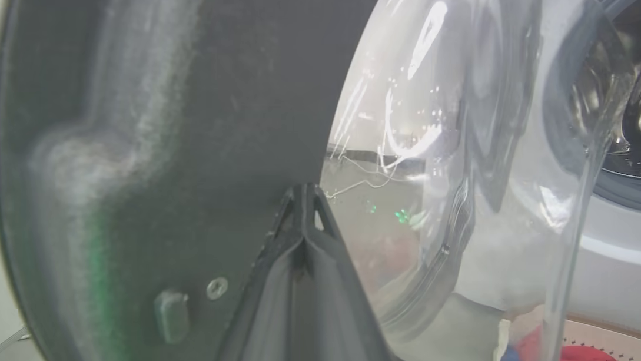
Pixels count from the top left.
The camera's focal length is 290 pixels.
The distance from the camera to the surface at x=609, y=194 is 40.7 cm.
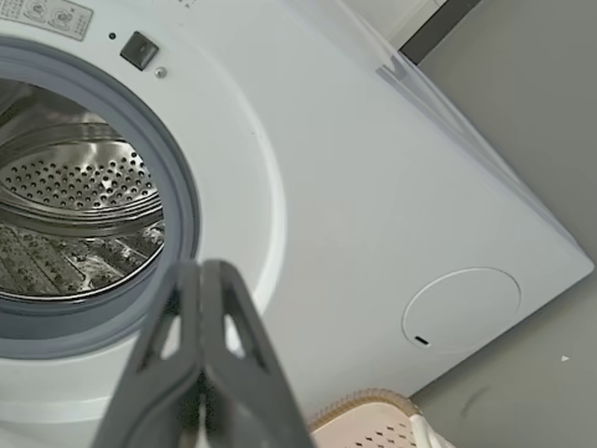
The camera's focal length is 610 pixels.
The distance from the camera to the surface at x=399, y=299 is 60.3 cm.
